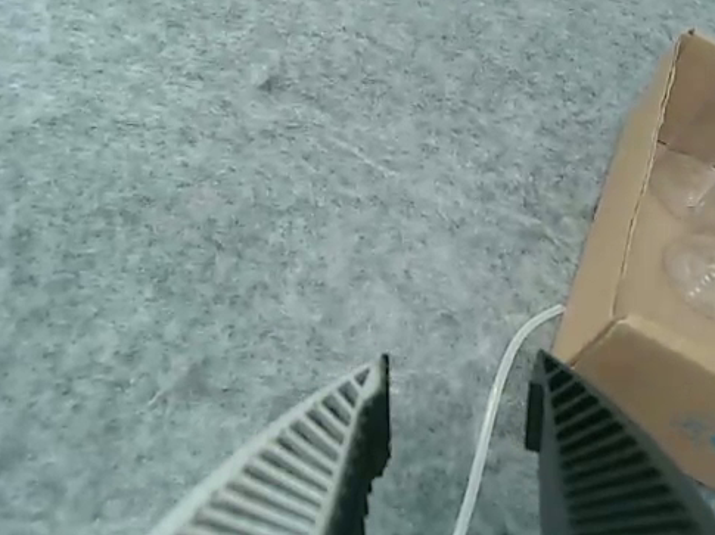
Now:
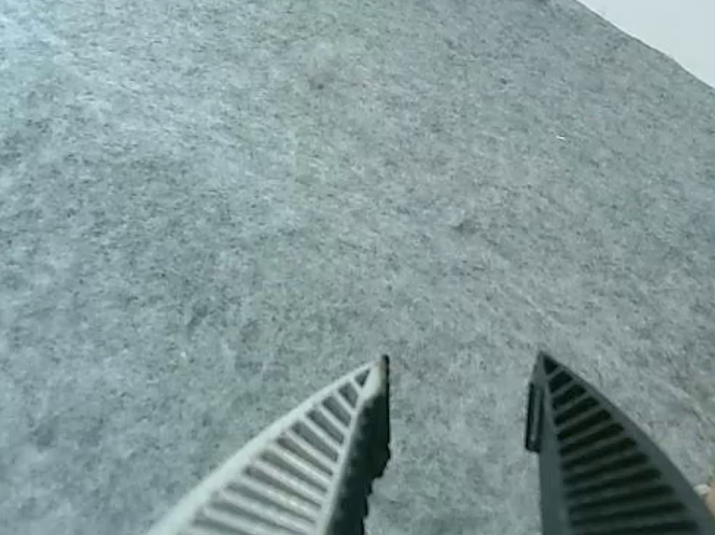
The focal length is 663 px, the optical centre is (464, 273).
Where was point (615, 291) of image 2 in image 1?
[453, 127]
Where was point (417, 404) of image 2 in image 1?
[241, 284]
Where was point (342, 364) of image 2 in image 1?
[143, 258]
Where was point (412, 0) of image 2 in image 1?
out of view
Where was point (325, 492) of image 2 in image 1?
on the gripper
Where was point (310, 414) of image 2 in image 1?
on the gripper
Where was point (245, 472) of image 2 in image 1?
on the gripper
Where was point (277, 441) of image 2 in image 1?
on the gripper
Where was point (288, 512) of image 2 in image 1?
on the gripper
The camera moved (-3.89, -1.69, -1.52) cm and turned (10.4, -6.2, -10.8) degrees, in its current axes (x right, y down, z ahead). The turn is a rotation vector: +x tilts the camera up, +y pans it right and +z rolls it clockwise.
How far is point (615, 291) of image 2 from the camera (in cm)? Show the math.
Match in image 1: (453, 127)
Lens distortion: small
Without the rotation = (453, 127) rotated by (-10.4, 6.2, 10.8) degrees = (540, 256)
Disparity in x = 540 - 615 = -75 px
Pixels from centre = 540 - 464 = 76 px
Depth = (focal length * move right - pixels from centre * move ahead) / disparity = (663 * (-3.89) - 76 * (-1.52)) / (-75) = (-2579.07 - (-115.52)) / (-75) = -2463.55 / (-75) = 32.8 cm
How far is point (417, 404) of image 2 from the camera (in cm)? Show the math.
Match in image 1: (241, 284)
Lens distortion: small
Without the rotation = (241, 284) rotated by (-10.4, 6.2, 10.8) degrees = (306, 368)
Disparity in x = 306 - 417 = -111 px
Pixels from centre = 306 - 464 = -158 px
Depth = (focal length * move right - pixels from centre * move ahead) / disparity = (663 * (-3.89) - (-158) * (-1.52)) / (-111) = (-2579.07 - 240.16) / (-111) = -2819.23 / (-111) = 25.4 cm
